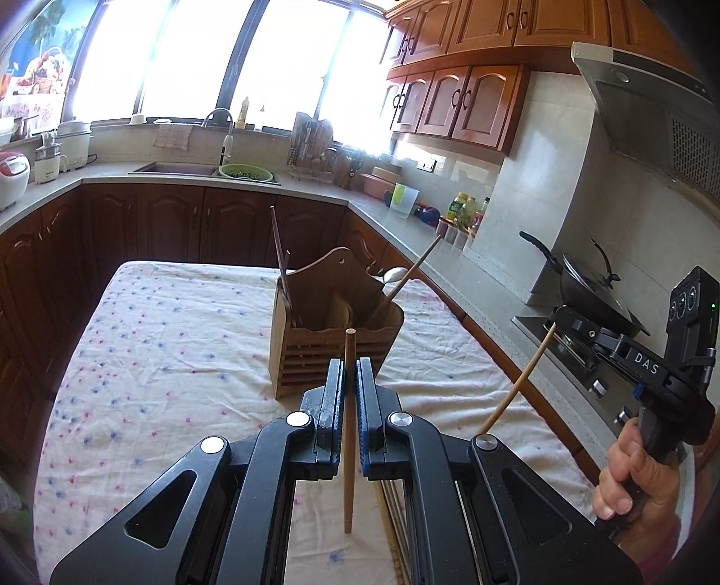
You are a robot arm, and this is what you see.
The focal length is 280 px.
what is distance of pixel (357, 223) to the camera
A: 1.79 m B: 0.87 m C: 1.25 m

C

Depth estimate for pixel (485, 413), please.
A: 0.39 m B: 0.60 m C: 0.92 m D: 0.25 m

A

For this image, determine the depth of pixel (465, 251).
A: 1.05 m B: 0.66 m

A

Estimate the true distance between pixel (485, 413) and pixel (219, 142).
A: 0.92 m B: 1.82 m

B

Depth to pixel (281, 207), please.
A: 1.26 m B: 2.68 m

A

From the camera, how far is pixel (146, 194)?
A: 4.91 m B: 0.97 m C: 2.86 m D: 1.67 m

B

Please determine how far apart pixel (146, 194) and pixel (215, 96) are.
A: 0.95 m B: 1.63 m C: 0.56 m

A

Depth to pixel (215, 96), please.
A: 2.08 m B: 0.88 m C: 1.36 m

C

